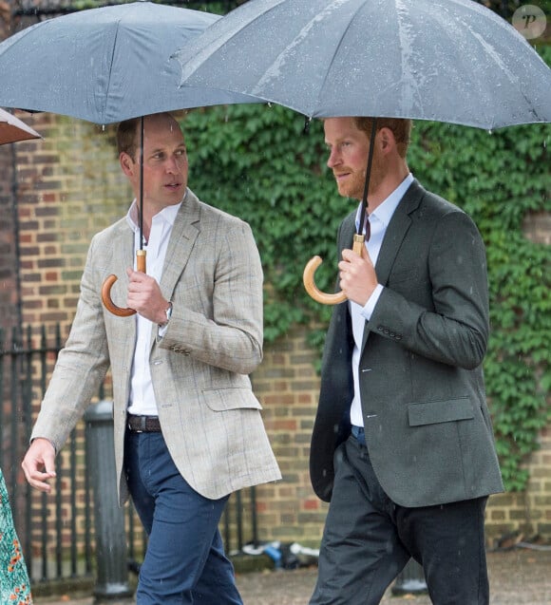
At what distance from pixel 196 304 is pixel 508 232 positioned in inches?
305

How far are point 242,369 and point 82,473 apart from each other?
7.89m

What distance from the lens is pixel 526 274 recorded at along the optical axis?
1531 cm

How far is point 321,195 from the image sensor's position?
50.8 ft

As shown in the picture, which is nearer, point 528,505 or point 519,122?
point 519,122

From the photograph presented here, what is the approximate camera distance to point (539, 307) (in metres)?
15.2

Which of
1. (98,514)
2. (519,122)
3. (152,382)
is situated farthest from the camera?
(98,514)

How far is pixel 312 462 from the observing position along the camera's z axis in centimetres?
754

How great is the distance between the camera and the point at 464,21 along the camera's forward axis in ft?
21.4

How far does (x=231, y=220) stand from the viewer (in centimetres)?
799

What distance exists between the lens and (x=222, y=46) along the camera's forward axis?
6.65m

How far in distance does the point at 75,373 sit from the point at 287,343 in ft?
24.7

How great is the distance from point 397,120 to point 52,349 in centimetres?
786

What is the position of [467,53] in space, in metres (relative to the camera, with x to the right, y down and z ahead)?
(0.53, -0.68, 6.31)

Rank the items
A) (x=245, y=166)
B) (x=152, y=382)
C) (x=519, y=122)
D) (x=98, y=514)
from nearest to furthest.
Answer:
(x=519, y=122) → (x=152, y=382) → (x=98, y=514) → (x=245, y=166)

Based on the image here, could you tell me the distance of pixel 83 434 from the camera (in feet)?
50.7

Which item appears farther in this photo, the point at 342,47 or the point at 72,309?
the point at 72,309

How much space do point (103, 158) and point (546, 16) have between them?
318cm

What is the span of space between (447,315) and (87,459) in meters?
7.76

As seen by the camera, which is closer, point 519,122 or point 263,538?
point 519,122

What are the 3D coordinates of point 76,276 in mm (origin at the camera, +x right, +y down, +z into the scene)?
(-1361, -175, 15773)

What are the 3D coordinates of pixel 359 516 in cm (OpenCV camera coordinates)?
(26, 65, 701)

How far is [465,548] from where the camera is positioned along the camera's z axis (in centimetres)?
678
